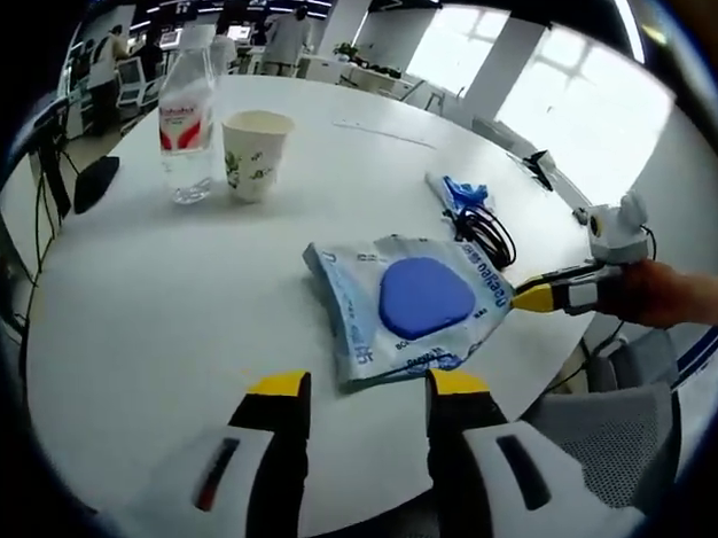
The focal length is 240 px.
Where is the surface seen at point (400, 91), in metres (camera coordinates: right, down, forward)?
(0.595, -2.646, 2.858)

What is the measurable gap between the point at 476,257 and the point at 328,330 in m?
0.20

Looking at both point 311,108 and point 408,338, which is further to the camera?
point 311,108

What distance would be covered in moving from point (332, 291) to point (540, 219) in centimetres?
71.4

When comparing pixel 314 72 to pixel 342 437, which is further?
pixel 314 72

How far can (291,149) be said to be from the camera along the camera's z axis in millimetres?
323

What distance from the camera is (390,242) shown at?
9.41 inches

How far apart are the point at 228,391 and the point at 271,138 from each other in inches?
7.72

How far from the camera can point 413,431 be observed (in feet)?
0.47

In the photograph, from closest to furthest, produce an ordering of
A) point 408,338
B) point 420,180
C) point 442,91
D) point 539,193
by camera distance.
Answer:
point 408,338 → point 420,180 → point 539,193 → point 442,91

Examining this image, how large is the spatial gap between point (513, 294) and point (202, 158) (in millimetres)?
352

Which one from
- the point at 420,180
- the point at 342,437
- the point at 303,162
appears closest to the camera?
the point at 342,437

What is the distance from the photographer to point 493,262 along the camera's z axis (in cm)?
28.9

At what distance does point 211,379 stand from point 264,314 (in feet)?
0.20

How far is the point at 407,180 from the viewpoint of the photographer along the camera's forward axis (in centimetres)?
37.0

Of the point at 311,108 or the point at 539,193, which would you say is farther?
the point at 539,193

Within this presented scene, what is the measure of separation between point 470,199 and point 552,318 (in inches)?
9.67

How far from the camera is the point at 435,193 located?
0.38 m

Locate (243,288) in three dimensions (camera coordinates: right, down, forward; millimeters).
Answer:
(-89, 15, 172)

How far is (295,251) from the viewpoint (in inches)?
8.25

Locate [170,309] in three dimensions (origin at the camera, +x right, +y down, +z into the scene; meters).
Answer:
(-0.141, 0.030, 0.139)

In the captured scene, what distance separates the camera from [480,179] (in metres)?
0.54

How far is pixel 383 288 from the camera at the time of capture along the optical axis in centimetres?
20.1
